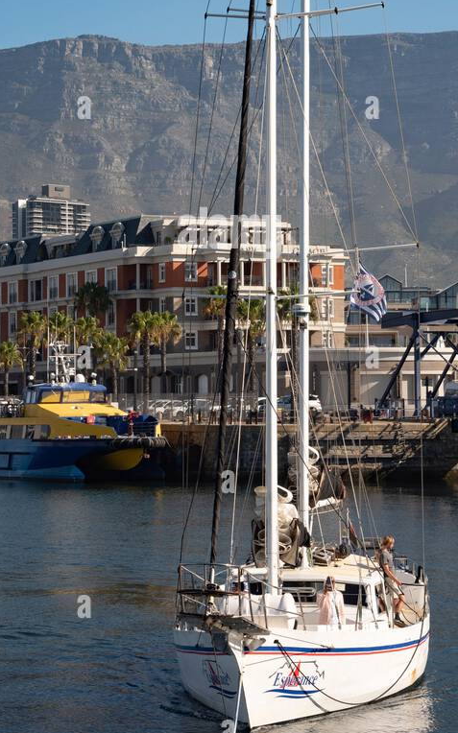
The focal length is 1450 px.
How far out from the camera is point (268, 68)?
33.4m

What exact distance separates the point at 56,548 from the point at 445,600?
20989 mm

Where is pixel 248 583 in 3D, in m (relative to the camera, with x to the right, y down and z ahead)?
(0.47, 5.29, 35.67)

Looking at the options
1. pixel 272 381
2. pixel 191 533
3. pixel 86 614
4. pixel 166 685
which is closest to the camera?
pixel 272 381

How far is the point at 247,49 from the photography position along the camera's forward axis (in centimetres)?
3549

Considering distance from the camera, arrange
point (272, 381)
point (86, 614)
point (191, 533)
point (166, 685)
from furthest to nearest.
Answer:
point (191, 533)
point (86, 614)
point (166, 685)
point (272, 381)

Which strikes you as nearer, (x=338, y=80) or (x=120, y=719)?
(x=120, y=719)

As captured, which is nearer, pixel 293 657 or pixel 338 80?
pixel 293 657

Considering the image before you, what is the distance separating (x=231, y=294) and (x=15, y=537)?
1511 inches

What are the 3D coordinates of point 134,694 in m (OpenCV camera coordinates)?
(-2.42, 8.41, 37.74)

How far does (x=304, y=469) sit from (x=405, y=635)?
15.8 ft

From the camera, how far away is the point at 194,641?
33604 millimetres

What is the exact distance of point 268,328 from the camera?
33.3 metres

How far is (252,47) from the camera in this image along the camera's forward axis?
3521 cm

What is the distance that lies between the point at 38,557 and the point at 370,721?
97.3 ft

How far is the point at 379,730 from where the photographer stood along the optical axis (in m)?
34.3

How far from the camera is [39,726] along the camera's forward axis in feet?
115

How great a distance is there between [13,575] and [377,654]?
25.6 meters

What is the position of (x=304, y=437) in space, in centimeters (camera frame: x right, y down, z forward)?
(196, 181, 3746)

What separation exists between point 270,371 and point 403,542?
3377 centimetres

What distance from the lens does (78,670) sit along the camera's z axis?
1603 inches

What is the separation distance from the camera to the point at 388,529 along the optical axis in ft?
228

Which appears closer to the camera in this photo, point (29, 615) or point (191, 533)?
point (29, 615)
